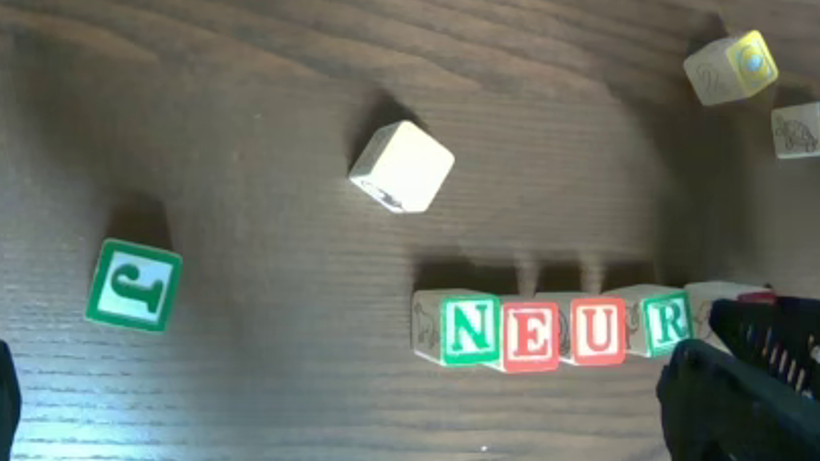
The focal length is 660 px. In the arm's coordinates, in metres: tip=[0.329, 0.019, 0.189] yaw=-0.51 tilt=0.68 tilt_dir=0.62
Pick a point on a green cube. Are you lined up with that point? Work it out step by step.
Green cube: pixel (137, 275)
Where the gripper would land if it went straight down: (178, 287)
Error right in the image ~ -0.019 m
Error up in the image ~ 0.007 m
Image right, in the arm's axes = (cos(yaw), sin(yaw)) = (cos(-0.51), sin(-0.51)) = (0.873, -0.488)
Image up, in the arm's axes = (-sin(yaw), cos(yaw)) = (0.488, 0.873)
Move = error right * image right + error up * image up = -0.019 * (0.873, -0.488) + 0.007 * (0.488, 0.873) = (-0.013, 0.015) m
Goal = tip + move = (0.329, 0.019) + (-0.013, 0.015) = (0.316, 0.034) m
Length of the move = sqrt((-0.013)**2 + 0.015**2) = 0.01985 m
Lined up (within 0.02 m)? 0.01985 < 0.02, so yes
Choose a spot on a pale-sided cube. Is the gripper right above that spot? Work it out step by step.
Pale-sided cube: pixel (402, 165)
Where the gripper would land if it went straight down: (178, 287)
Error right in the image ~ 0.089 m
Error up in the image ~ 0.053 m
Image right, in the arm's axes = (cos(yaw), sin(yaw)) = (cos(-0.51), sin(-0.51)) = (0.873, -0.488)
Image up, in the arm's axes = (-sin(yaw), cos(yaw)) = (0.488, 0.873)
Move = error right * image right + error up * image up = 0.089 * (0.873, -0.488) + 0.053 * (0.488, 0.873) = (0.104, 0.003) m
Goal = tip + move = (0.329, 0.019) + (0.104, 0.003) = (0.433, 0.022) m
Length of the move = sqrt(0.104**2 + 0.003**2) = 0.104 m
Lined up (within 0.02 m)? 0.104 >= 0.02, so no
